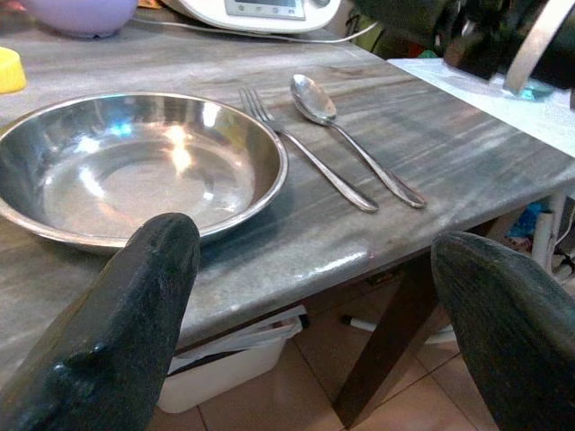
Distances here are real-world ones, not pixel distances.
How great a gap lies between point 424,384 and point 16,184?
38.58 inches

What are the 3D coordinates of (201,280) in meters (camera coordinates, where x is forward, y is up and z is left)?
(0.188, -0.034, 0.046)

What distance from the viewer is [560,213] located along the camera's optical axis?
74.8 centimetres

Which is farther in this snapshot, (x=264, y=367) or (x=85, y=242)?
(x=264, y=367)

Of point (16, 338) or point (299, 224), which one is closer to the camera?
point (16, 338)

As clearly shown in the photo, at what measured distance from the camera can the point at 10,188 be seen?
0.18 metres

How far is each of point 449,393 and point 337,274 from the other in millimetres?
887

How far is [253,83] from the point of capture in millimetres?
400

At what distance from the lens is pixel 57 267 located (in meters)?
0.18

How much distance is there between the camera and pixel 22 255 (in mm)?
182

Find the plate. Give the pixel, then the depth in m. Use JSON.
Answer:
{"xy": [135, 171], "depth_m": 0.243}

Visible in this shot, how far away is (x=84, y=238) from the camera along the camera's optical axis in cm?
15.9

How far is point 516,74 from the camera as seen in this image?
0.603 ft

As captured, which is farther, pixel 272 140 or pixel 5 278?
pixel 272 140

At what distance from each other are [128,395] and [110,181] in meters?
0.20

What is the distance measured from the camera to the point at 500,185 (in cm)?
31.3

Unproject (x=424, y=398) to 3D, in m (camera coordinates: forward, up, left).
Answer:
(0.890, -0.452, -0.327)

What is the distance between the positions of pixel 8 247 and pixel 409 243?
9.05 inches
